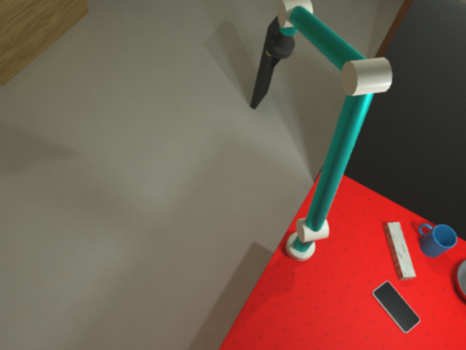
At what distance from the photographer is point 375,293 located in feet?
4.934

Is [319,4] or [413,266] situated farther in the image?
[319,4]

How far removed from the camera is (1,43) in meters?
2.389

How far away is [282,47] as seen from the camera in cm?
140.9

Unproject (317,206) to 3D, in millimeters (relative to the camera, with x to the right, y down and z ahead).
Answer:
(239, 89, 1285)

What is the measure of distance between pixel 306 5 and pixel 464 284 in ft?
3.497

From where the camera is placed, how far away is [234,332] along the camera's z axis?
1.403 m

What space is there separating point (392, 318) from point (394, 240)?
0.262m

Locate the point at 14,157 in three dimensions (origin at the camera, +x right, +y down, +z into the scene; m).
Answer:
(-1.126, -0.092, 2.351)

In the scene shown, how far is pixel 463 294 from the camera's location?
148.8 centimetres

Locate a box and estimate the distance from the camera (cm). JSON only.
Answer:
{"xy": [399, 251], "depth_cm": 155.7}

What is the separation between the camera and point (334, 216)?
5.370 ft

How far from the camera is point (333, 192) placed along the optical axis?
123.0 centimetres

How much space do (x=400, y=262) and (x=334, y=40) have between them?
83.9cm

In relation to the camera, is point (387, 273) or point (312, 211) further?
point (387, 273)

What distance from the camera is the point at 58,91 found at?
258.2 cm

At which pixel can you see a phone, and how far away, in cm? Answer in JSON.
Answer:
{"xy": [396, 307], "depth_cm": 148.9}

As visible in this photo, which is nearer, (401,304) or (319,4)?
(401,304)

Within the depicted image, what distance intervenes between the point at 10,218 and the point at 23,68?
941 mm
